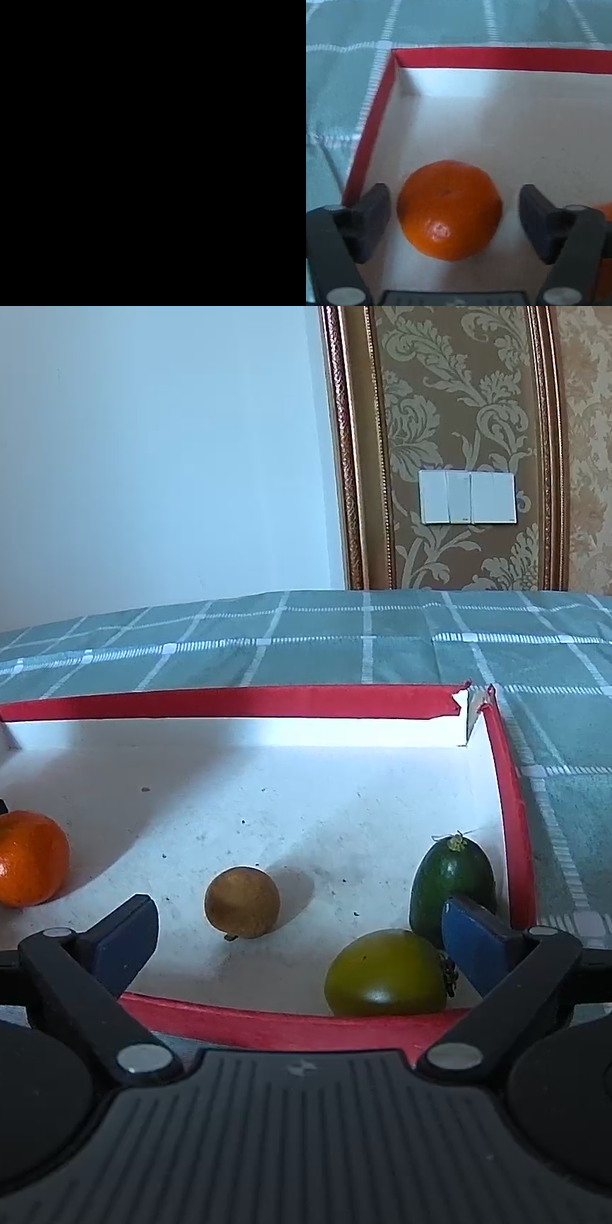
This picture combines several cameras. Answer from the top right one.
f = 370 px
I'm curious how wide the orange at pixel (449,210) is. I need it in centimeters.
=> 4.1 cm
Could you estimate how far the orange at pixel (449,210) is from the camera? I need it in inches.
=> 5.1 in
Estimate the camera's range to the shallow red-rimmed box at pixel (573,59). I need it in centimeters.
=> 22.9 cm
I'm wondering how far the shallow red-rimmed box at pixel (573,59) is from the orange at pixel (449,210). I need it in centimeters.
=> 14.3 cm
